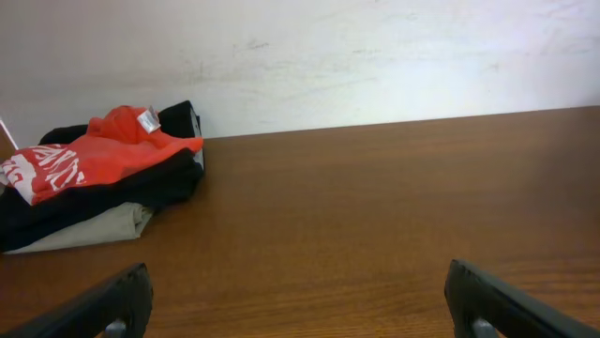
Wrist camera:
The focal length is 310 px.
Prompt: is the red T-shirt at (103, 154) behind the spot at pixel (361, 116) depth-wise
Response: no

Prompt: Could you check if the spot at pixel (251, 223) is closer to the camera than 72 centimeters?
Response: yes

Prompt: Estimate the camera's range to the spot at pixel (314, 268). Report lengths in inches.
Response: about 12.5 inches

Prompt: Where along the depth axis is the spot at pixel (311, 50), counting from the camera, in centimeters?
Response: about 55.7 centimeters

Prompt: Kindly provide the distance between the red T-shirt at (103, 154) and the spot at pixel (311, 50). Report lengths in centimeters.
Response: about 37.9 centimeters

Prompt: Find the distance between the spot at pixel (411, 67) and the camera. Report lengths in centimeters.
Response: about 57.9 centimeters

